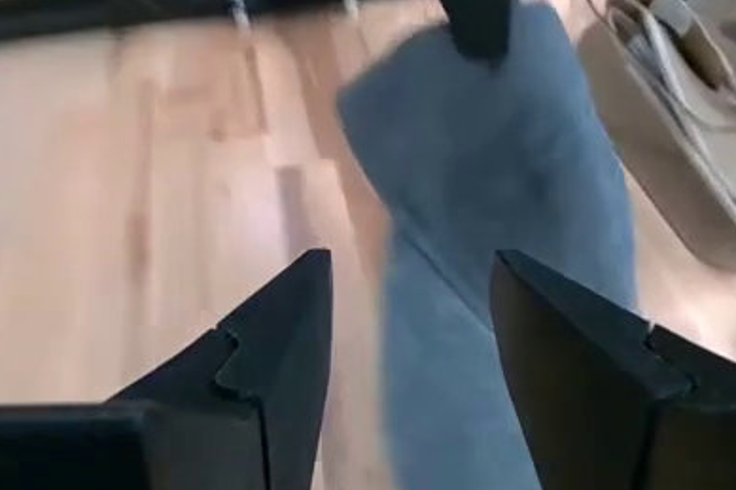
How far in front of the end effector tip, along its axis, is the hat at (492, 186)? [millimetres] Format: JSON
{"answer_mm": 93}
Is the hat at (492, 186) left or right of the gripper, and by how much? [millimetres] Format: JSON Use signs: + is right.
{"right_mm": 32}
